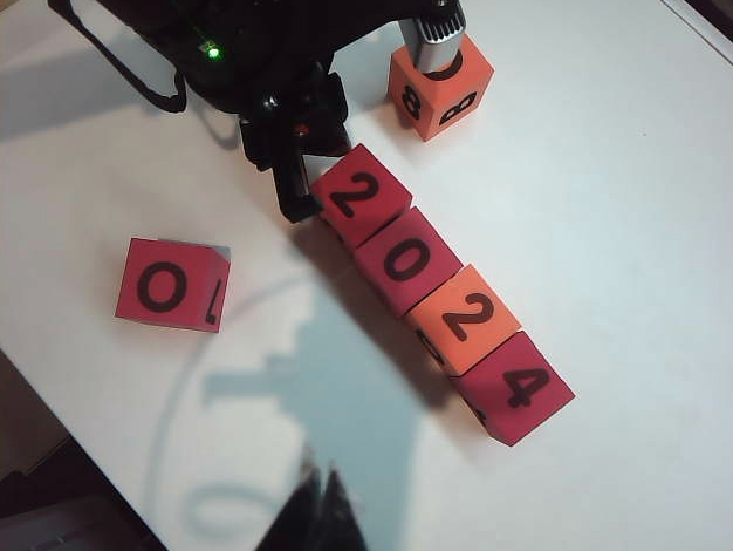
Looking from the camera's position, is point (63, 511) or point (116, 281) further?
point (63, 511)

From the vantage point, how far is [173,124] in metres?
0.403

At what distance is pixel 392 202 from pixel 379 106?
0.105 metres

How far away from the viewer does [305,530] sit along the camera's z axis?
3.12 inches

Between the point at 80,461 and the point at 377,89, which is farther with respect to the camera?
the point at 80,461

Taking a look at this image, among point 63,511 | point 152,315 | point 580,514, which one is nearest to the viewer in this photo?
point 152,315

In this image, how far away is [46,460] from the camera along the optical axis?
3.114 ft

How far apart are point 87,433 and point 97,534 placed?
0.567 m

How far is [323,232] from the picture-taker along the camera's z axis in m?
0.390

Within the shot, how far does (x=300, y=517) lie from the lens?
82 millimetres

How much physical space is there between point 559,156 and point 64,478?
0.959 meters

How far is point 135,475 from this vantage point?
35.8 centimetres

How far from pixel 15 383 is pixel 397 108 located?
1040 mm

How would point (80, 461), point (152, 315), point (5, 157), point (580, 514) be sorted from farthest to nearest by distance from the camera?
point (80, 461) → point (5, 157) → point (580, 514) → point (152, 315)

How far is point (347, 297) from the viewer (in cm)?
38.2

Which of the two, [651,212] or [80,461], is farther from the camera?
[80,461]

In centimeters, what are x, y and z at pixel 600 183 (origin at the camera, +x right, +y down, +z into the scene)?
(17.6, -6.9, 40.1)

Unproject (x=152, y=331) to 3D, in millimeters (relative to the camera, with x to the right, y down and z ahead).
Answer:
(-149, 39, 375)

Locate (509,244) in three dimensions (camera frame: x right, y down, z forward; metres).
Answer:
(0.106, -0.023, 0.392)

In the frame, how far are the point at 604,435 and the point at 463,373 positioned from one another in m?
0.125

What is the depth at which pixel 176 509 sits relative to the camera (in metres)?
0.355

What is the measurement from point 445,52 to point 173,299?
8.32 inches

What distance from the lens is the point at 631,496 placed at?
0.362 metres
